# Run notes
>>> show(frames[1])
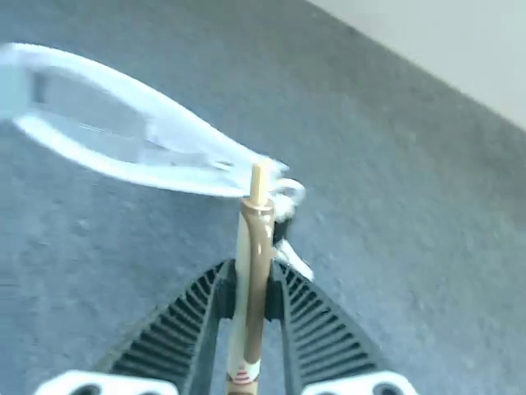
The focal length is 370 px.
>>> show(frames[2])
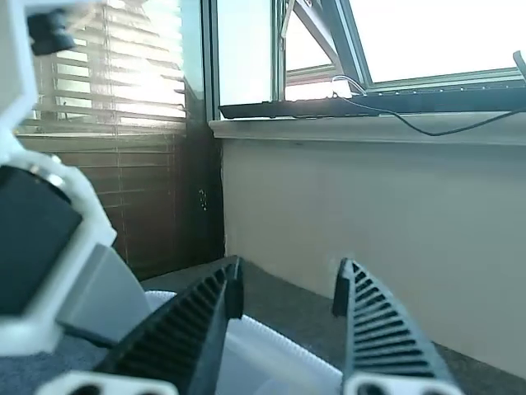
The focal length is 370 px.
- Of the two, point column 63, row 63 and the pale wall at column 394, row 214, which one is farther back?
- point column 63, row 63
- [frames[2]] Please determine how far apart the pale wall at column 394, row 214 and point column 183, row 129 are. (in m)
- 0.417m
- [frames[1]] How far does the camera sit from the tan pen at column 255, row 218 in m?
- 0.116m
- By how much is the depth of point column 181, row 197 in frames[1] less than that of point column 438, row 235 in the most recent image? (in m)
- 0.088m
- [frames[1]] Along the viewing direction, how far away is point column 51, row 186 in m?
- 0.348m
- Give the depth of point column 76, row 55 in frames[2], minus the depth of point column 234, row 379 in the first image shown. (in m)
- 0.447m
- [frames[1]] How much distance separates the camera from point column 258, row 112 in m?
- 0.397m
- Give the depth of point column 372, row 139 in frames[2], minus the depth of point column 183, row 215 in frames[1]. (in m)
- 0.130m
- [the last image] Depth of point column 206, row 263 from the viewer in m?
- 0.761m
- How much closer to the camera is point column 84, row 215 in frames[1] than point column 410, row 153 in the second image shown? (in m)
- 0.116m
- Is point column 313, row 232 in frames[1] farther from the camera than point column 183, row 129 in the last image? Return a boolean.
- false
